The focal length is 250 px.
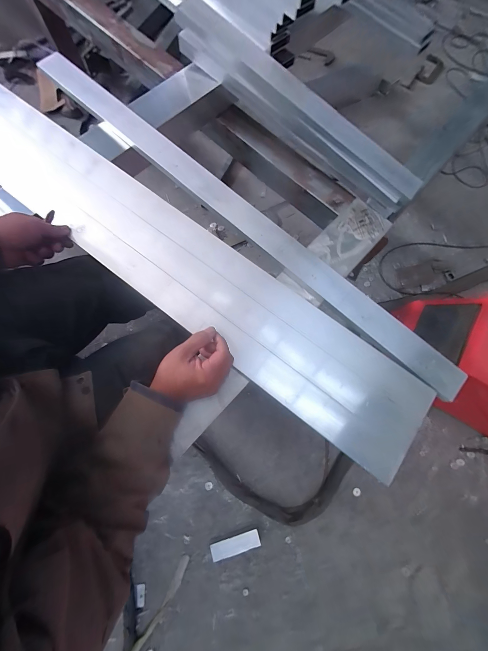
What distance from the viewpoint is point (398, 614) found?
2.750 feet

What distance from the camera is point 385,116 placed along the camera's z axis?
1.556 m

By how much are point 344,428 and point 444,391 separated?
0.201 metres

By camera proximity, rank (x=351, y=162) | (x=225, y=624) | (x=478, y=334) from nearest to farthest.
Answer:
(x=351, y=162) < (x=478, y=334) < (x=225, y=624)

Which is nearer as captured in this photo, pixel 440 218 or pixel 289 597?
pixel 289 597

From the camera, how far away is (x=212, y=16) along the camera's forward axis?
599 mm

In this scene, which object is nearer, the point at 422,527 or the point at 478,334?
the point at 478,334

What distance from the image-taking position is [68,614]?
0.625 feet

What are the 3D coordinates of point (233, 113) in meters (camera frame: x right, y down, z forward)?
(-0.029, -0.603, 0.715)

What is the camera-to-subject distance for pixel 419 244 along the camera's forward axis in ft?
3.966

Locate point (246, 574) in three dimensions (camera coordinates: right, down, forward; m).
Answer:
(0.007, 0.831, 0.842)

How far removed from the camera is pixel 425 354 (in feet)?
1.520

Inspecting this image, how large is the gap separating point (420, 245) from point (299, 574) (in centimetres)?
142.7

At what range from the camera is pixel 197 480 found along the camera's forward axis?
0.905m

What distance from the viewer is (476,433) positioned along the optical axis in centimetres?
98.5

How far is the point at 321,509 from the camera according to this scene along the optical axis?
2.807 feet

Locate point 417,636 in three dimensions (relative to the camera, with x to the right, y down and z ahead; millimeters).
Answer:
(566, 1013, 821)

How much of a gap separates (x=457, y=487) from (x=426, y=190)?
1.352 meters

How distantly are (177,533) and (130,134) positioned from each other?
1.202m

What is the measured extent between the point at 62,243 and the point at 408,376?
27.34 inches

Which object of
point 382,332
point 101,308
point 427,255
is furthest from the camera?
point 427,255

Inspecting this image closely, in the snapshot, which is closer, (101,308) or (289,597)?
(101,308)

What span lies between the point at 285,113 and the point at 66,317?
69.4 centimetres
